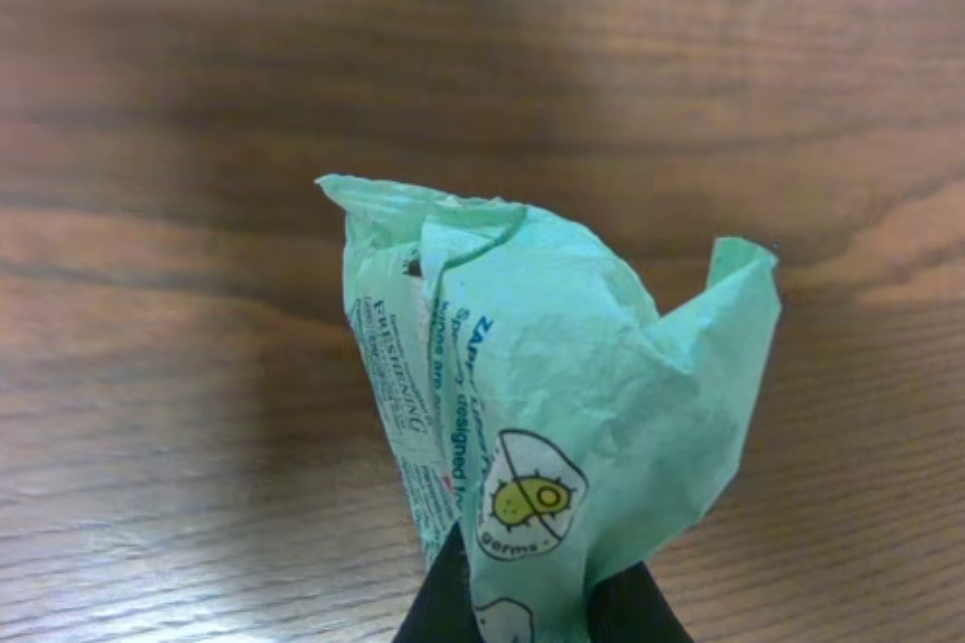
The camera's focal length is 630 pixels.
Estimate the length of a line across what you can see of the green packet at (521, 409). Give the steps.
Real span ≈ 5.3 cm
Endpoints: (484, 638), (554, 216)
Apparent span = √((554 - 484)² + (638 - 216)²) = 428 px
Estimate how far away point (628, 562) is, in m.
0.07
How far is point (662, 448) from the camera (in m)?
0.07
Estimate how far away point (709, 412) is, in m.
0.07
